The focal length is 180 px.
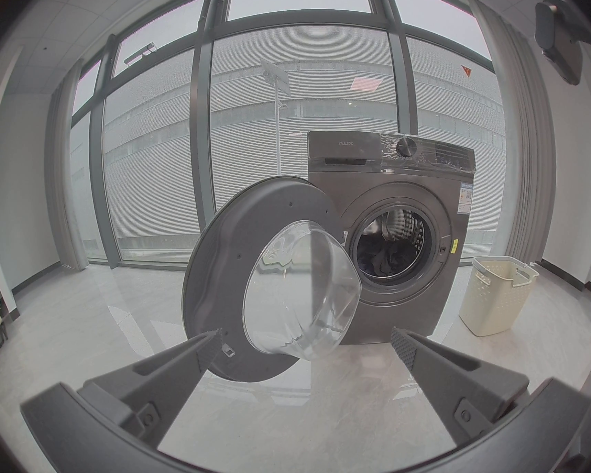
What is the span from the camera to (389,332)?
650 mm

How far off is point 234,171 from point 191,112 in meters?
0.546

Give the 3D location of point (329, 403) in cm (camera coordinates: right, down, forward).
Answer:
(11.0, 56.7, 45.3)

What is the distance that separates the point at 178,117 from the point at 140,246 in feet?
4.321

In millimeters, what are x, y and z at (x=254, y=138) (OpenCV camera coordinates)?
(-299, -706, 1173)

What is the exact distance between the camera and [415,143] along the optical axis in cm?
43.4

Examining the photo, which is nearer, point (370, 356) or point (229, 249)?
point (229, 249)

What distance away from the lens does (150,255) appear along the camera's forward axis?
1.545m

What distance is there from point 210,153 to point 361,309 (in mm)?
1415

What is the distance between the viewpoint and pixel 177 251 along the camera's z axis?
4.929 feet

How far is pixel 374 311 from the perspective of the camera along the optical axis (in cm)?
62.0

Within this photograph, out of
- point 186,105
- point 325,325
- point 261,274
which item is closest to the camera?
point 261,274

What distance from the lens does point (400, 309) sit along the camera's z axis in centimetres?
60.6

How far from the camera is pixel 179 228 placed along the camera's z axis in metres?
1.422

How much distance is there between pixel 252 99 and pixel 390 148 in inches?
44.72

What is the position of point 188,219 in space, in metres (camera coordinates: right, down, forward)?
(-0.911, -0.151, 1.386)

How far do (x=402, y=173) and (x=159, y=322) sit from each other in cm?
136.0

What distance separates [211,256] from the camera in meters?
0.227

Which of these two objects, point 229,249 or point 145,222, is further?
point 145,222

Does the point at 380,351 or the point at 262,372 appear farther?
the point at 380,351

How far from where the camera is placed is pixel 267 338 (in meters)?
0.282

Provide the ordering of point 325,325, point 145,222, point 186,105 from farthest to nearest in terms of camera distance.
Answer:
point 145,222, point 186,105, point 325,325

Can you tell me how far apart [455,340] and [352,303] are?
0.758 m
